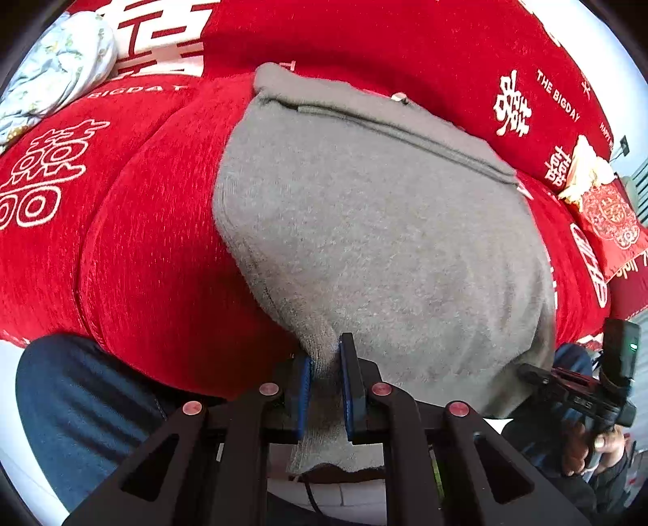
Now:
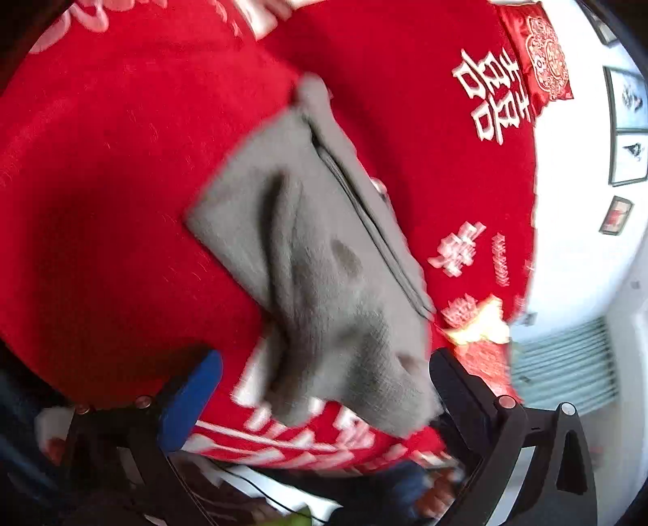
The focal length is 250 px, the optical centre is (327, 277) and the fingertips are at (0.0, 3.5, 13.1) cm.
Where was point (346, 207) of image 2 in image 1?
[349, 129]
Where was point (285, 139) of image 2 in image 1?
[258, 122]
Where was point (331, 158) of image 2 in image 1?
[310, 106]
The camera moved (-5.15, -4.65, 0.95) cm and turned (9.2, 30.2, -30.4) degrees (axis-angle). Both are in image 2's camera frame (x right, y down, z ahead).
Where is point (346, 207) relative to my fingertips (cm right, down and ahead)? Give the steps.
Same point in image 1: (349, 129)
Lens distortion: too large to triangulate
Estimated depth ≈ 24.2 cm
Right of the camera ≈ 2.0 cm
Down from the camera ≈ -7.0 cm
Offset = (right, down, depth) − fingertips = (2.0, -7.0, 24.2) − (0.0, 3.5, 13.1) = (2.0, -10.5, 11.1) cm
Would closing now pinch that exact spot? no
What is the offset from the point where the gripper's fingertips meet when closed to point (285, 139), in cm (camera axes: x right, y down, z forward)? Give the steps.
Same point in image 1: (258, 122)
Lens distortion: too large to triangulate
Estimated depth ≈ 16.4 cm
Right of the camera ≈ -3.1 cm
Down from the camera ≈ -10.3 cm
Offset = (right, down, depth) − fingertips = (-3.1, -10.3, 16.4) − (0.0, 3.5, 13.1) = (-3.1, -13.8, 3.3) cm
Would closing now pinch that exact spot? no
